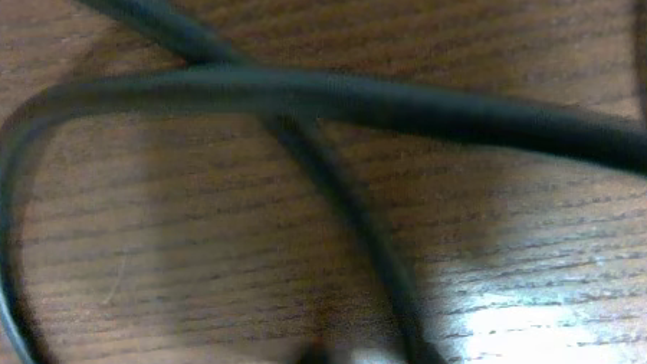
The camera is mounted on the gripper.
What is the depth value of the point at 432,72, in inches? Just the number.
3.2
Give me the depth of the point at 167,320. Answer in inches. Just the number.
4.0
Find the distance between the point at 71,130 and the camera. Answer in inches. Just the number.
3.7
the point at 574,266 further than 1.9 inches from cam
yes
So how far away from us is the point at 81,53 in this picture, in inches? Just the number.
3.5
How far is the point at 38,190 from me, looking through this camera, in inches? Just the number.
3.9
